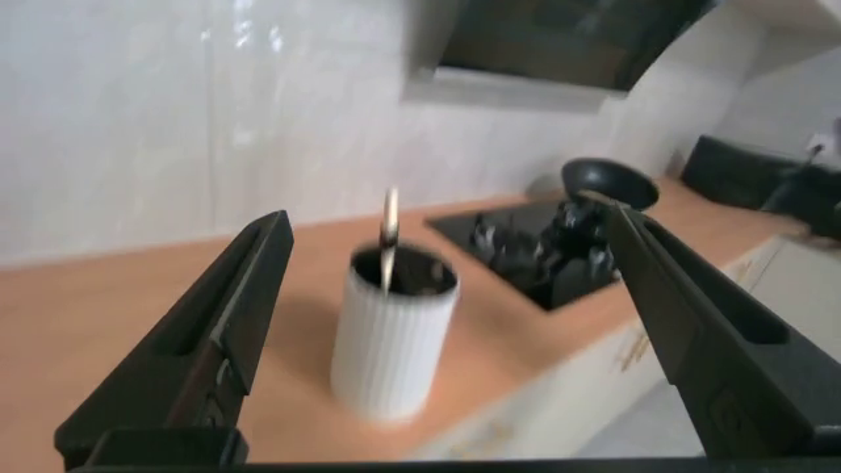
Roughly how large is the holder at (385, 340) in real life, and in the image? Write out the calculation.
Physical size ≈ 22.9 cm
Edges: (364, 415), (413, 246)
Apparent size = sqrt((413 - 364)^2 + (415 - 246)^2) = 176 px
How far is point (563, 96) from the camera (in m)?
1.290
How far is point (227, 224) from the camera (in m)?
0.874
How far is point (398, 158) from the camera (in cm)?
105.2
